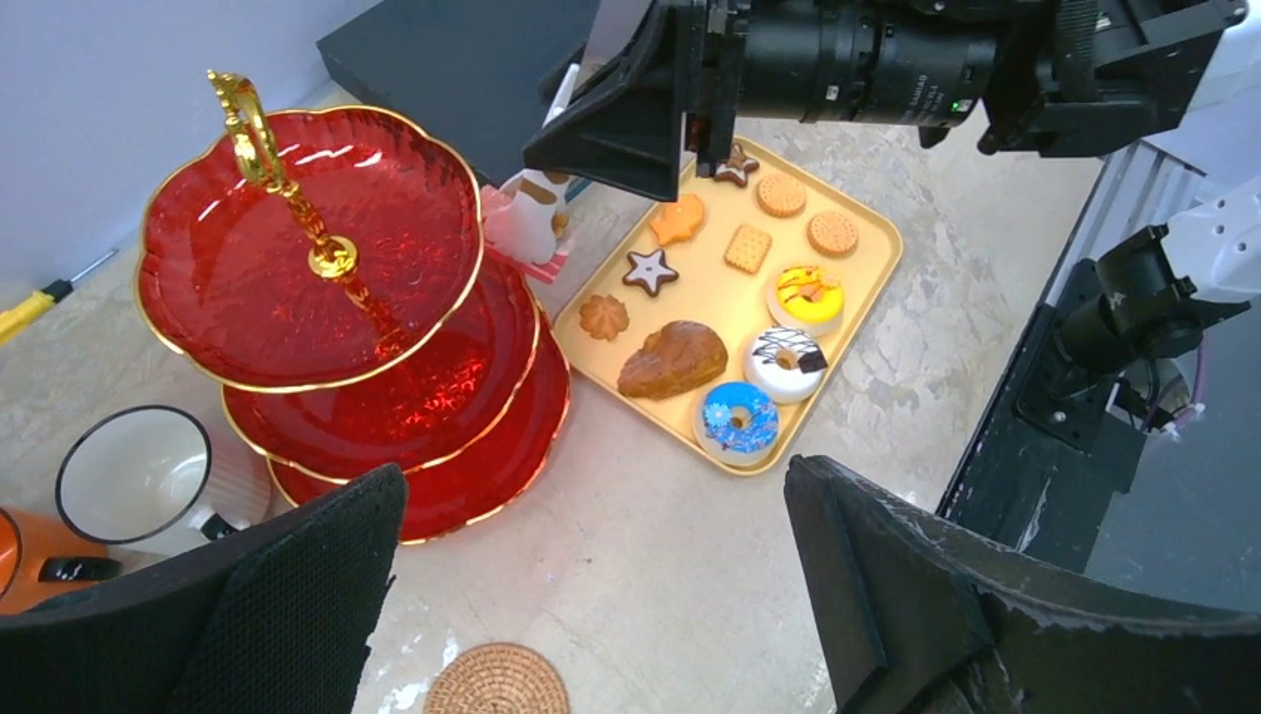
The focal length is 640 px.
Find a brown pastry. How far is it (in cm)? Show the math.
Location: (675, 363)
Edges: (617, 388), (718, 337)
Span in the image = √((718 − 617)² + (388 − 337)²) = 113 px
Real span ≈ 9.6 cm
Depth = focal length × real span ÷ span in the image = 640 × 9.6 ÷ 113 = 54.4 cm
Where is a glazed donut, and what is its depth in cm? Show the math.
Location: (738, 415)
Edges: (693, 424), (778, 424)
Span in the image = 778 − 693 = 85 px
Real span ≈ 6.7 cm
Depth = focal length × real span ÷ span in the image = 640 × 6.7 ÷ 85 = 50.4 cm
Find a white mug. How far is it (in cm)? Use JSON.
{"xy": [164, 487], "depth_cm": 48.2}
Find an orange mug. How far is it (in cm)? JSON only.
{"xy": [54, 564], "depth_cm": 38.8}
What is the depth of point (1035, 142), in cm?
27.9
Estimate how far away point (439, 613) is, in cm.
46.3
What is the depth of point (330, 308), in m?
0.302
